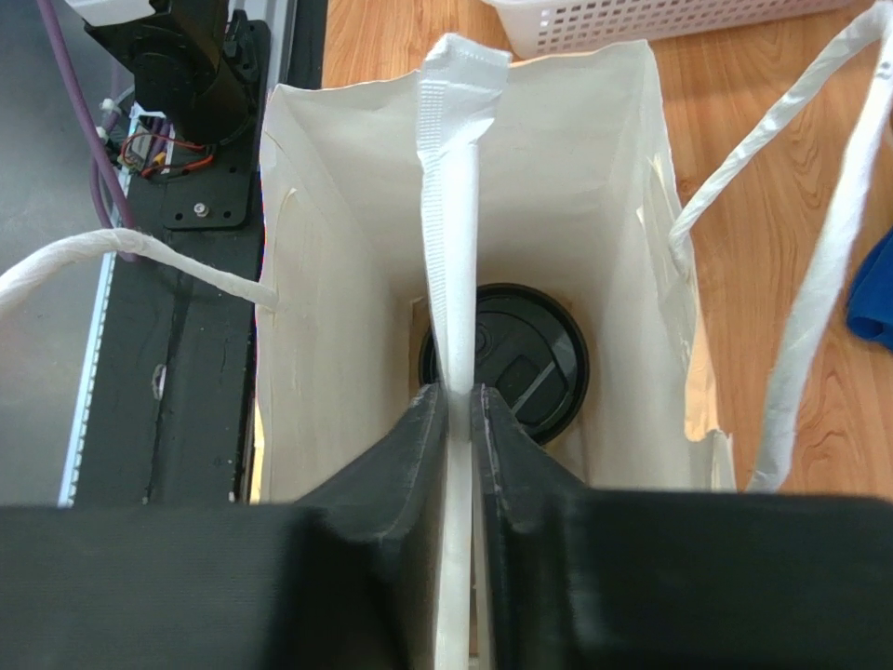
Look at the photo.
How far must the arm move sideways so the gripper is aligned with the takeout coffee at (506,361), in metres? 0.026 to the right
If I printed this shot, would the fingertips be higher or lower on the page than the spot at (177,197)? lower
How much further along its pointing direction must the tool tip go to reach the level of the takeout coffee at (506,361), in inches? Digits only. 4.3
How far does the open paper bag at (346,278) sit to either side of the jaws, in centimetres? 4.8 to the left
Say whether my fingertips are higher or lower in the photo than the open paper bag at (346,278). lower
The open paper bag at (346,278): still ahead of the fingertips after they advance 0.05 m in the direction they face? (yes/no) yes
